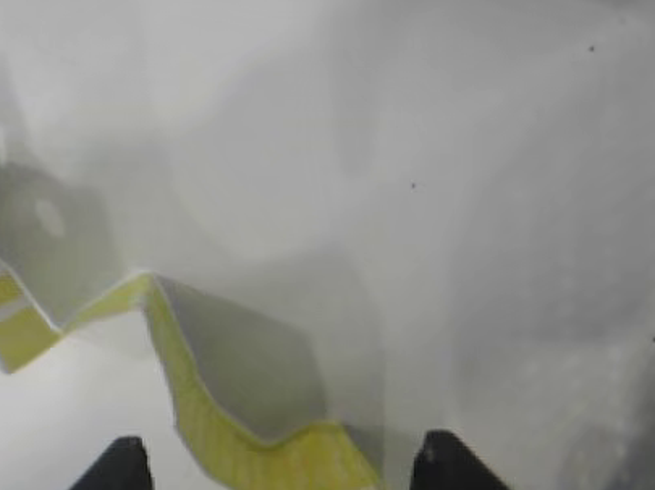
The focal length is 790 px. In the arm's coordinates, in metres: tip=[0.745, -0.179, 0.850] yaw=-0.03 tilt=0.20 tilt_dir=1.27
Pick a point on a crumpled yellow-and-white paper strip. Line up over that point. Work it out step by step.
Crumpled yellow-and-white paper strip: pixel (270, 474)
Going straight down, the gripper lands at: (260, 353)
Error right in the image: about 0.001 m
Error up in the image: about -0.017 m
Image right, in the arm's axes = (cos(yaw), sin(yaw)) = (cos(-0.03), sin(-0.03)) = (1.000, -0.030)
Image up, in the arm's axes = (-sin(yaw), cos(yaw)) = (0.030, 1.000)
Move = error right * image right + error up * image up = 0.001 * (1.000, -0.030) + (-0.017) * (0.030, 1.000) = (0.000, -0.017) m
New position = tip + move = (0.745, -0.179) + (0.000, -0.017) = (0.745, -0.196) m
Length of the move = sqrt(0.000^2 + (-0.017)^2) = 0.017 m
Lined up before the move (within 0.02 m)? 0.017 < 0.02, so yes
